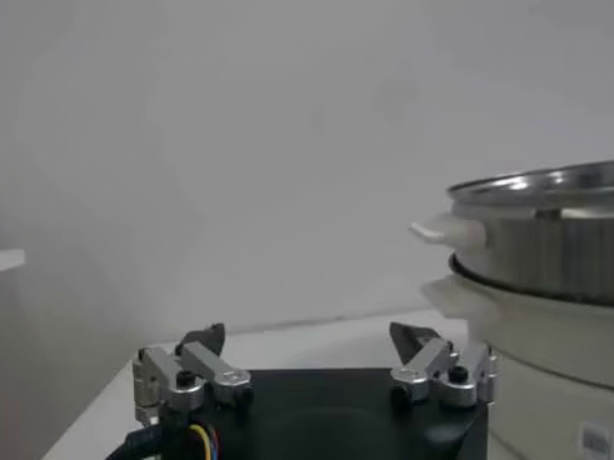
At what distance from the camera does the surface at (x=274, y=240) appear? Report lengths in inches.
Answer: roughly 27.2 inches
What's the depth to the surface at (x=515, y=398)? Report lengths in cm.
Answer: roughly 31.8 centimeters
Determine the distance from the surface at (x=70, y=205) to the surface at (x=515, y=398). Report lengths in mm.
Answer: roughly 676 millimeters
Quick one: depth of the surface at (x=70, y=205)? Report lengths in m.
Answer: roughly 0.665 meters
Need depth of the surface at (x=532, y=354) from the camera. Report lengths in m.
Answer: roughly 0.300 meters
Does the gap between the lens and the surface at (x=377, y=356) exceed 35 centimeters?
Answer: yes
